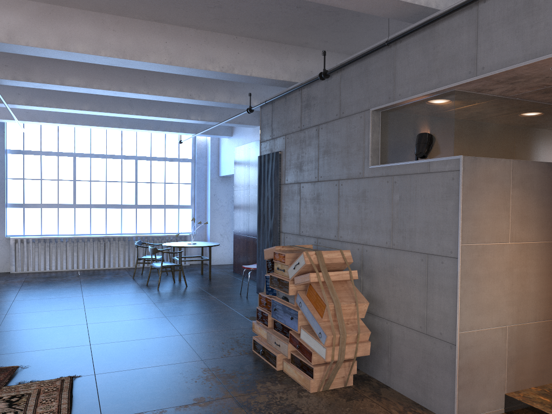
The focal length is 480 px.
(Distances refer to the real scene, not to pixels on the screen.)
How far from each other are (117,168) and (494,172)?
11.0 meters

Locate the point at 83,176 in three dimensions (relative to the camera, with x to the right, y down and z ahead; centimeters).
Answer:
(-553, -108, 1242)

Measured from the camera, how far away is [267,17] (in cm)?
570

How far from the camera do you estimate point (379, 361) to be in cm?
474

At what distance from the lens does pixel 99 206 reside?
1260cm

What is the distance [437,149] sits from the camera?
13.6ft

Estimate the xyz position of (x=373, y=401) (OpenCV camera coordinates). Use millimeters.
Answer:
(691, 1637, 4248)

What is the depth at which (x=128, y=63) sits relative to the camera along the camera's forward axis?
19.5 ft

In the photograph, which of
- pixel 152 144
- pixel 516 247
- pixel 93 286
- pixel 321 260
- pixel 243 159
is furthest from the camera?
pixel 152 144

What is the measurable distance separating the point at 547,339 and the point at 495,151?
5.72 ft

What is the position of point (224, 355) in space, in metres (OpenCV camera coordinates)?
(-0.82, 1.58, 5.48)

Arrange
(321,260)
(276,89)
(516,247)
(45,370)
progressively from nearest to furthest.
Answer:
(516,247)
(321,260)
(45,370)
(276,89)

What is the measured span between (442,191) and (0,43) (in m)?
4.94

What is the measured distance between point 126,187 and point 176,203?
140 centimetres

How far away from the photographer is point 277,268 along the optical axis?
5108 mm

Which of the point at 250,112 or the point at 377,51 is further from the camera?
the point at 250,112

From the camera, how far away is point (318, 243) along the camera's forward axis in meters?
5.89

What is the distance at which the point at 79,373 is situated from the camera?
4.84 meters

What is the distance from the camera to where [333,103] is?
554 cm

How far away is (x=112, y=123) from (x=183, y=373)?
791cm

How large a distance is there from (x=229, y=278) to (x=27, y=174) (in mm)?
5756

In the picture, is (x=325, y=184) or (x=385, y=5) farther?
(x=325, y=184)

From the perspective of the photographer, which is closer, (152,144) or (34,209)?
(34,209)
